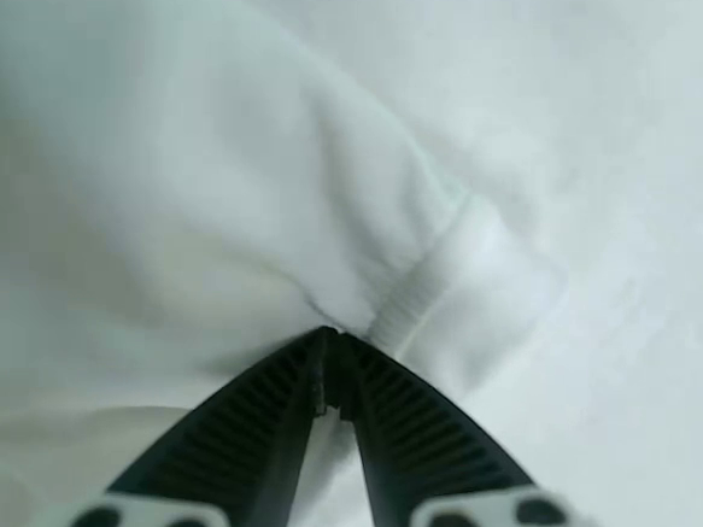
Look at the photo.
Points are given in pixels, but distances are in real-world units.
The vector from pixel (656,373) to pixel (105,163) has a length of 0.123m.
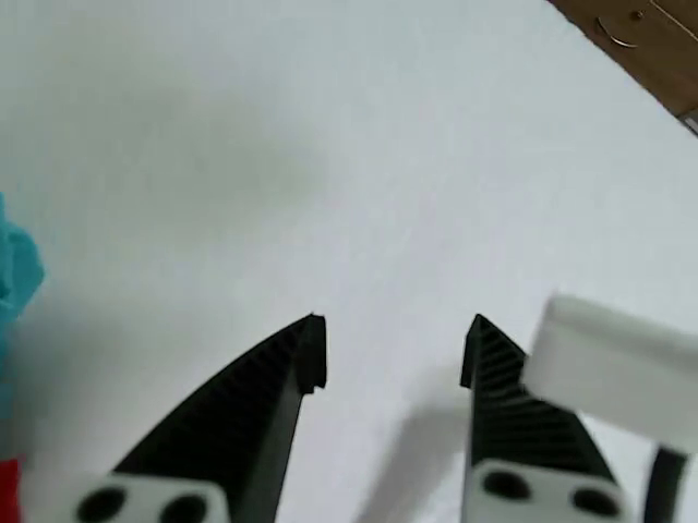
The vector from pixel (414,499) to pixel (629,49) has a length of 1.129m.
